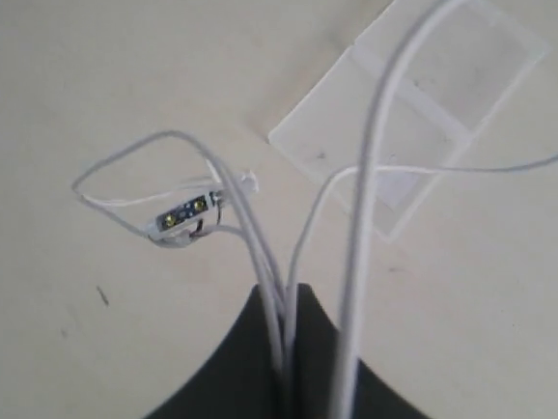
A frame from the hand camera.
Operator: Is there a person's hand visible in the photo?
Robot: No, no hand is visible.
Operator: Camera-to-spot seen at (426, 100) range?
Robot: 352 millimeters
Operator: Distance between the point at (77, 349) and the spot seen at (426, 100) please
Robot: 297 millimeters
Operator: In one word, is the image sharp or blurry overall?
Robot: Blurry
Operator: Is it the point at (503, 26) or the point at (13, 350) that's closer to the camera?
Robot: The point at (13, 350)
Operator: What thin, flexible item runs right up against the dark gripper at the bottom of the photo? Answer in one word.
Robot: Cable
Operator: How far is the point at (349, 362) from where the picture was taken?
Robot: 83 millimeters
